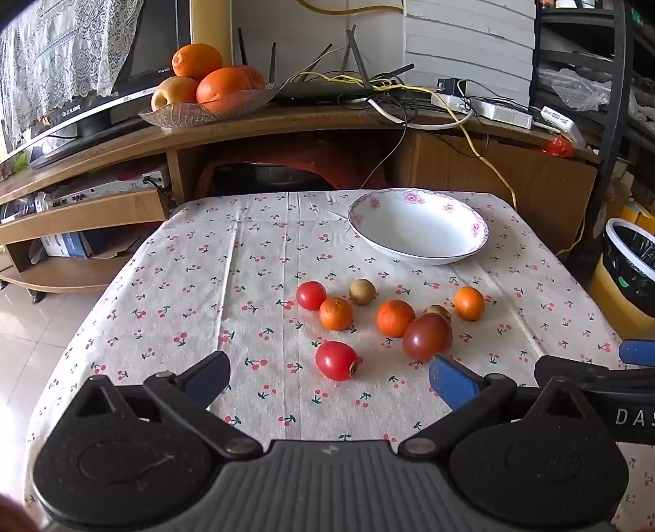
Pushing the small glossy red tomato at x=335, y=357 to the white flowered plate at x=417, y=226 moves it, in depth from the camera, farther
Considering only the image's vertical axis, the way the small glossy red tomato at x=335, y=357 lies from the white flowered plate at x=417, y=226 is down.
